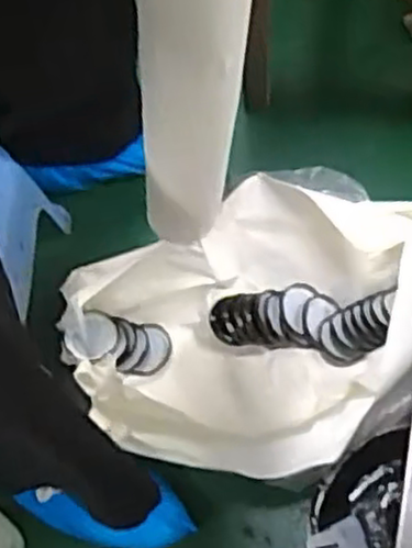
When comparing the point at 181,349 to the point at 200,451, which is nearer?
the point at 200,451

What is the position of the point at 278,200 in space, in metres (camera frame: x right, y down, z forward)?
(0.087, -0.086, 0.937)

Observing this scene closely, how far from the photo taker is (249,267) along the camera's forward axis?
978 millimetres

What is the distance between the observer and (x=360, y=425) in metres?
0.830

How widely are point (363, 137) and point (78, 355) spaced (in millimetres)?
472

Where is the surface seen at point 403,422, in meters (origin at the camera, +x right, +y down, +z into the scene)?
(0.220, 0.164, 0.840)

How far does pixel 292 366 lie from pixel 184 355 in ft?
0.464

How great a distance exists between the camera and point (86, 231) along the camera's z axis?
1070mm

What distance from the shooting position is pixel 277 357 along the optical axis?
0.952 meters

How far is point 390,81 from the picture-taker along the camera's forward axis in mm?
1094

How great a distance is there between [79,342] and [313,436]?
1.005ft

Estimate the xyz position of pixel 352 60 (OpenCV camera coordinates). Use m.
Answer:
(0.201, -0.288, 1.090)

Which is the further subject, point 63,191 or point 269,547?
point 63,191

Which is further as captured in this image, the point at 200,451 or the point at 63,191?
the point at 63,191

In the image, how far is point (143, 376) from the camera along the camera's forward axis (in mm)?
960

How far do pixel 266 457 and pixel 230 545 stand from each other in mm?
142

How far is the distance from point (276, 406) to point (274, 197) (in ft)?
0.811

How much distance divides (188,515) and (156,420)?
4.86 inches

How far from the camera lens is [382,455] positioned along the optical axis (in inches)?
35.40

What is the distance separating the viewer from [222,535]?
894 millimetres

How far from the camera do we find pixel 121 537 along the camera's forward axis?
86.3 centimetres
